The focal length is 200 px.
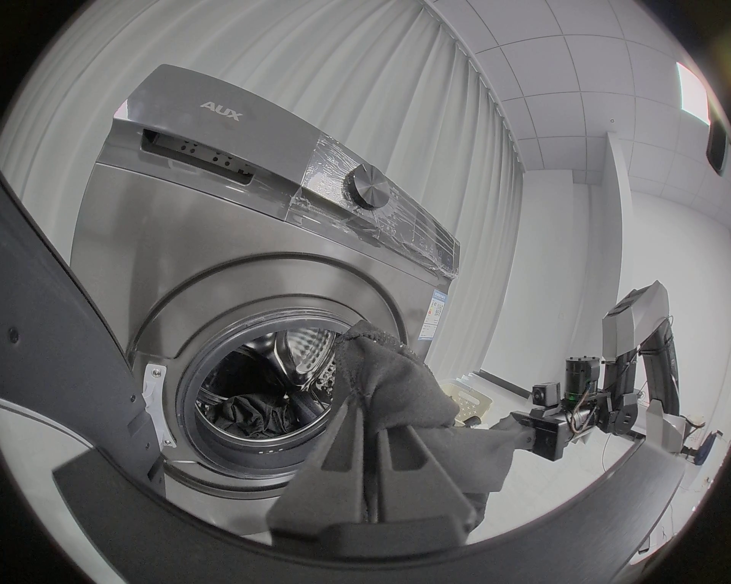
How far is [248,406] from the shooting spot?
0.362 m

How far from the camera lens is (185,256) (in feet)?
0.460

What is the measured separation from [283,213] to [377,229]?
12.1cm

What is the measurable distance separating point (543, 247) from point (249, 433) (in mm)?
3010

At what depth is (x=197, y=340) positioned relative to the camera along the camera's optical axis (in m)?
0.167

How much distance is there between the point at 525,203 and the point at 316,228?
3.151 m

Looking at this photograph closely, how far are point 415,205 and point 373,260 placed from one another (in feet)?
0.426

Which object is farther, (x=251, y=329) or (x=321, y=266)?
(x=321, y=266)

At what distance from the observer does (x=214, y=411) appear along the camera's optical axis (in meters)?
0.366

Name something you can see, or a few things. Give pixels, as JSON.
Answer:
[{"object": "garment", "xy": [388, 381]}]

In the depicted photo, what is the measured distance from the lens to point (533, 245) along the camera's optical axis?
197.2 cm

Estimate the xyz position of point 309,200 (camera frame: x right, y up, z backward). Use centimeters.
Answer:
(-5.9, 9.7, -19.6)

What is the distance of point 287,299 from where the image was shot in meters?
0.226

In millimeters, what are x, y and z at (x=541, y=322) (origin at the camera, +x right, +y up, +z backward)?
(2032, -349, -1785)

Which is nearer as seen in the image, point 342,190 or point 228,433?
point 342,190

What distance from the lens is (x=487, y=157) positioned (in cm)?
129.1

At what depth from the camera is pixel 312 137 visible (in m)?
0.183
